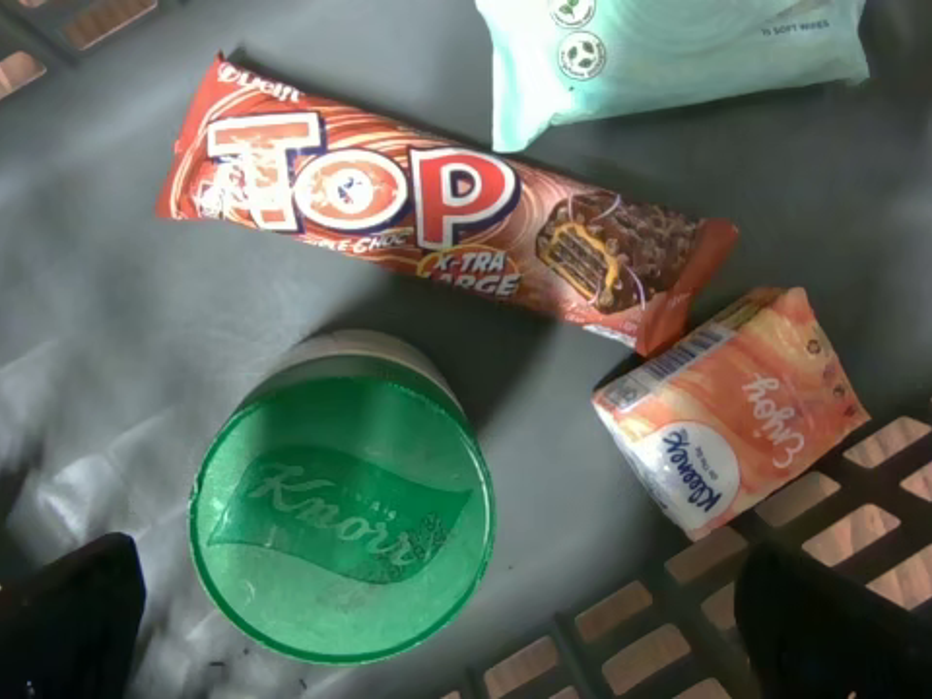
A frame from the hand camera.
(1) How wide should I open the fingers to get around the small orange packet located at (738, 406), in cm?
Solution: about 7.3cm
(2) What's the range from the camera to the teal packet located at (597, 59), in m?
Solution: about 0.187m
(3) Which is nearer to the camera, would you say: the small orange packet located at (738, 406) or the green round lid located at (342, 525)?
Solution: the green round lid
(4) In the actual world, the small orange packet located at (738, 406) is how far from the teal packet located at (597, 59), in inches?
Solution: about 4.5in
